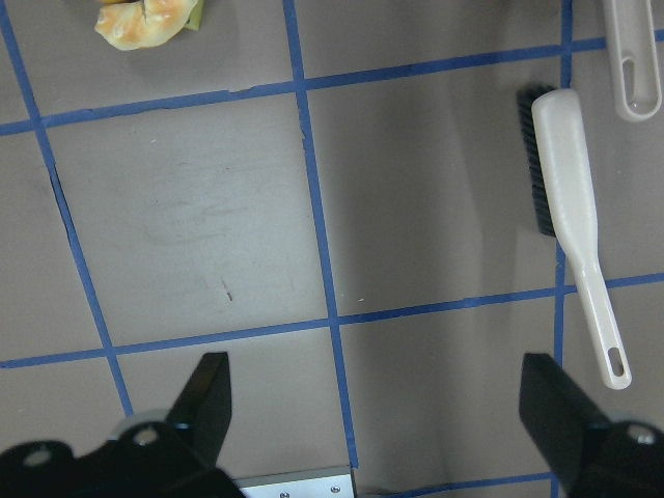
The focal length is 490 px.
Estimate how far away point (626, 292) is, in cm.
51.1
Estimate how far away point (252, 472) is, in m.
0.570
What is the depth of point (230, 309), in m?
0.502
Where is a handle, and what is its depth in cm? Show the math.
Pixel: (607, 342)
Edges: (585, 266), (620, 389)
Size in the image = √((620 − 585)² + (389 − 266)²) = 128 px
Real size ≈ 11.7 cm
Distance from the camera = focal length × real size / size in the image = 490 × 11.7 / 128 = 44.8 cm
